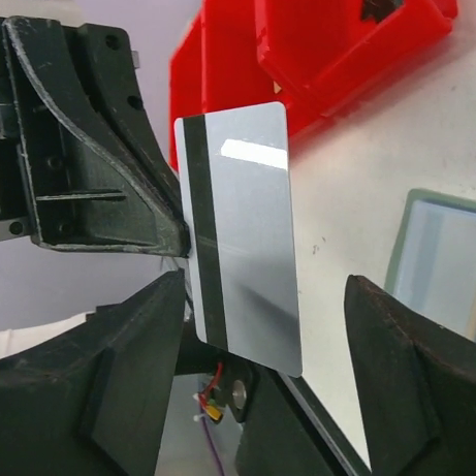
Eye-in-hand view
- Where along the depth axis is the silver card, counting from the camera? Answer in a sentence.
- In this image, the depth of the silver card is roughly 14.8 cm.
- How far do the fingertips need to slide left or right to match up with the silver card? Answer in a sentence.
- For the fingers to line up with the silver card, the hand should shift 0.5 cm to the left.
